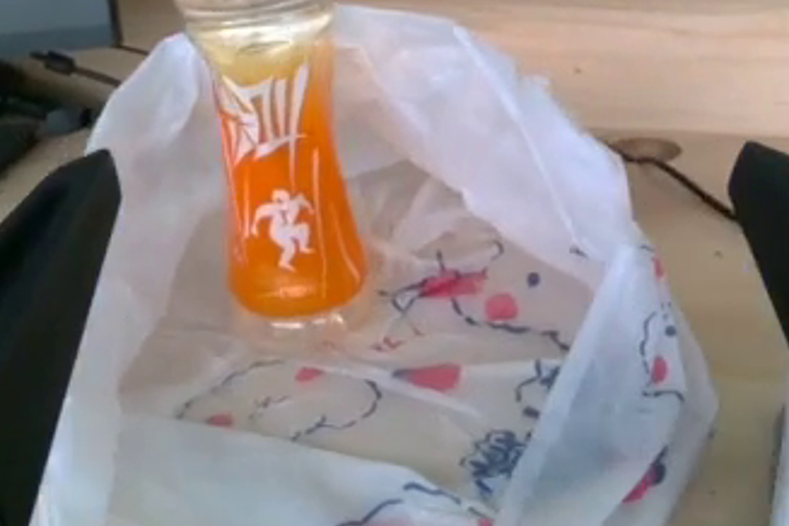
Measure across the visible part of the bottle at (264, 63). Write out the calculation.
Physical size ~ 5.4 cm
Opposite edges: (214, 72), (335, 51)
Size in the image = sqrt((335 - 214)**2 + (72 - 51)**2) = 123 px
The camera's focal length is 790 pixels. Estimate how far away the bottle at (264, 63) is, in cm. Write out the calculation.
Depth = focal length * physical size / size in the image = 790 * 5.4 / 123 = 34.7 cm
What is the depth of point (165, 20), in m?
0.688
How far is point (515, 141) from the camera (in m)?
0.398
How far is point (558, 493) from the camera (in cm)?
27.4
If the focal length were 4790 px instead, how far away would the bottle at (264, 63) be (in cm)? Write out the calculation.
Depth = focal length * physical size / size in the image = 4790 * 5.4 / 123 = 210.3 cm
